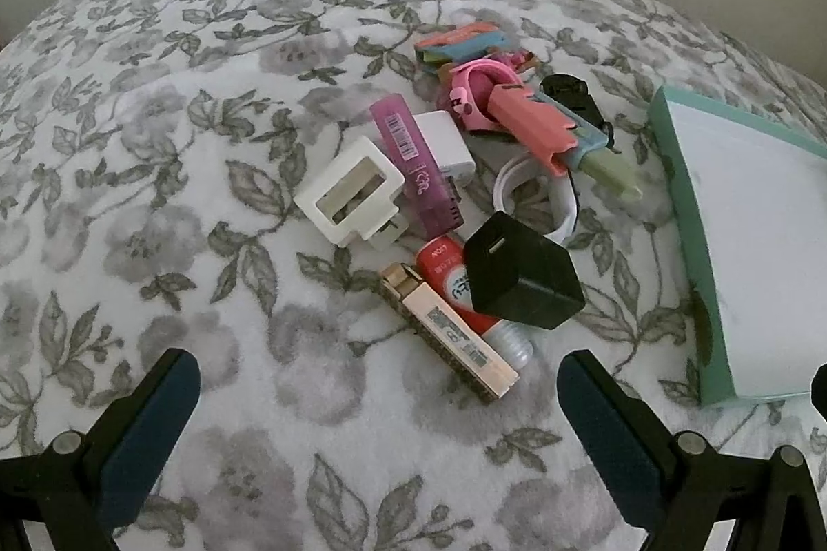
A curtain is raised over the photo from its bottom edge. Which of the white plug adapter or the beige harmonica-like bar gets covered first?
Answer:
The beige harmonica-like bar
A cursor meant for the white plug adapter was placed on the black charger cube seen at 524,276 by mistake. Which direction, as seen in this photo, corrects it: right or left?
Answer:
Left
